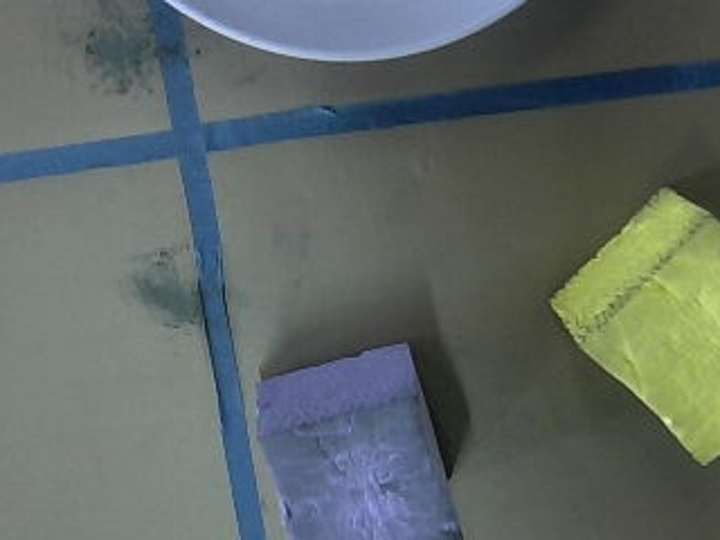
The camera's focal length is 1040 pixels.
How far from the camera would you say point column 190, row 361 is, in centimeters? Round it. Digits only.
39
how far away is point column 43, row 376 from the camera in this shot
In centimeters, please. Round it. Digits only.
39
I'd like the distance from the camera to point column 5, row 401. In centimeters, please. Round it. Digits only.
40
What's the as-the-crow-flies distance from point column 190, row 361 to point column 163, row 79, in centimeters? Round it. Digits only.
10
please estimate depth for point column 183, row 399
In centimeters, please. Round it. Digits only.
40
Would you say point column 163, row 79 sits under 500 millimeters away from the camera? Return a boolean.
True
